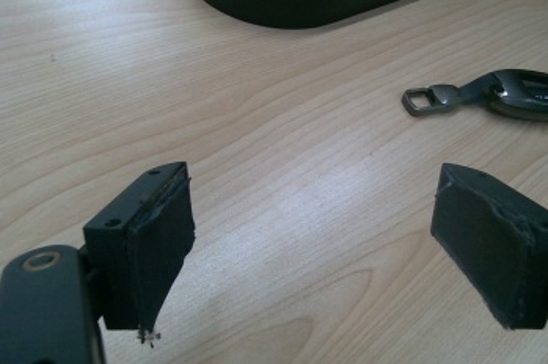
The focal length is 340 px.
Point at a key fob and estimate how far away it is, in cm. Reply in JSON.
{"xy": [526, 93], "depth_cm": 23.6}
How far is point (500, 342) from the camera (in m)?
0.161
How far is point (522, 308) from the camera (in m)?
0.075
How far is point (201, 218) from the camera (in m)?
0.169
